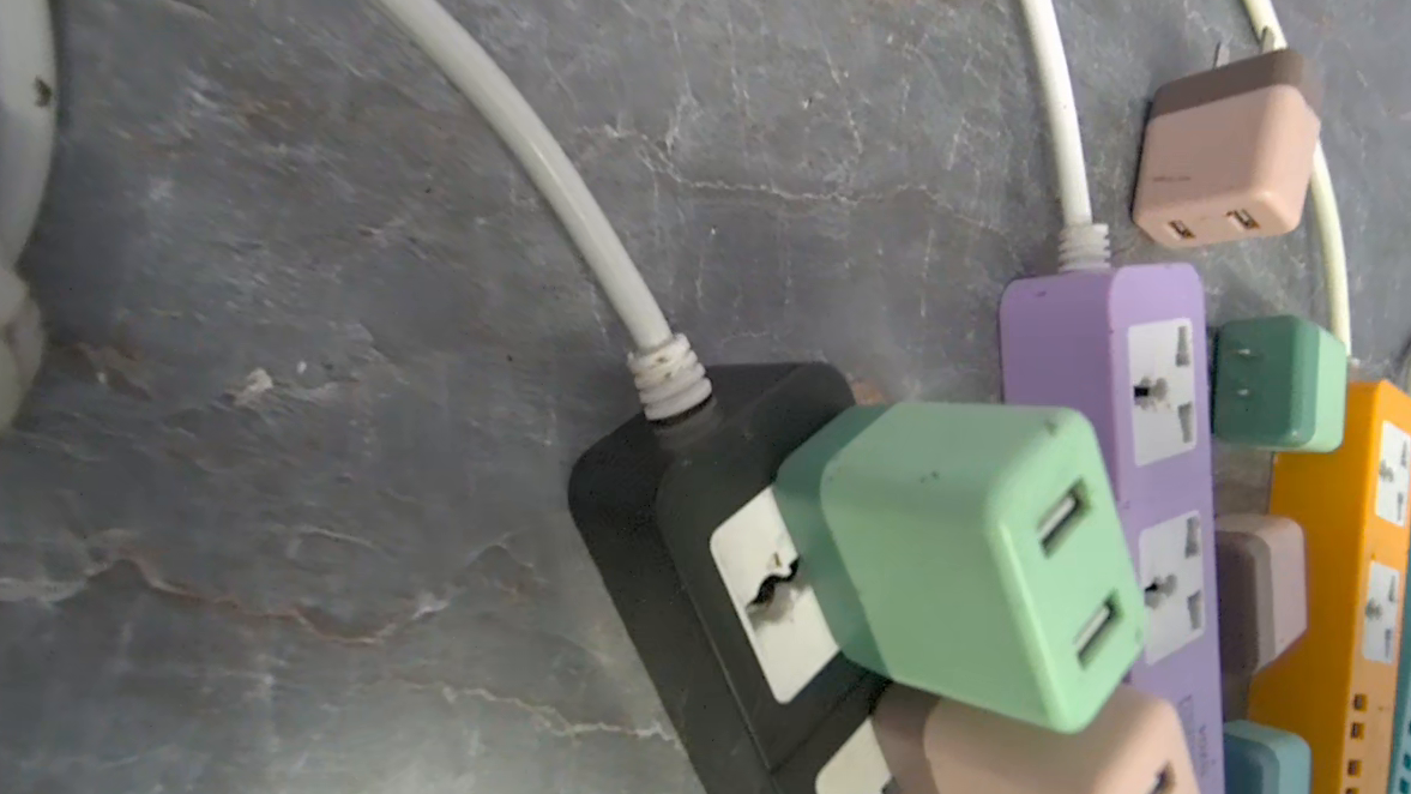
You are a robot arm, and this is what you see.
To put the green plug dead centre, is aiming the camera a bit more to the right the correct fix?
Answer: yes
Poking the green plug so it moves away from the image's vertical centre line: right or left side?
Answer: left
